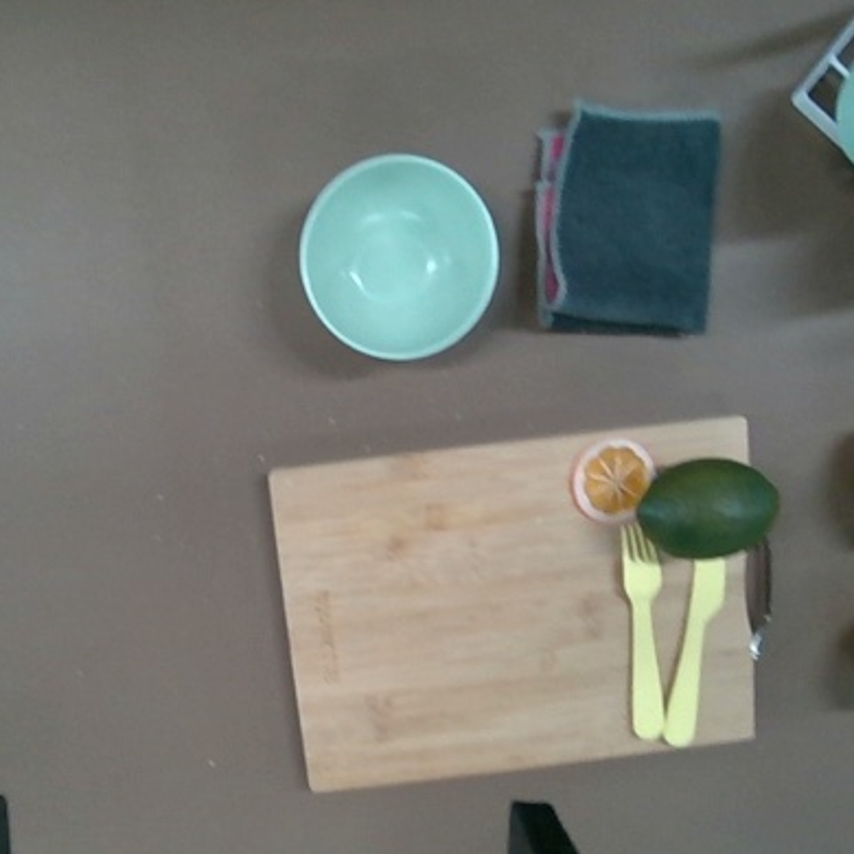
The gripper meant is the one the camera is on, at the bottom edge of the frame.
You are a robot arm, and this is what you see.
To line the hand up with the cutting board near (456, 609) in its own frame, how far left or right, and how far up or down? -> Right: 0.108 m and down: 0.057 m
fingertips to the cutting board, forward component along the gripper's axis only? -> Around 0.428 m
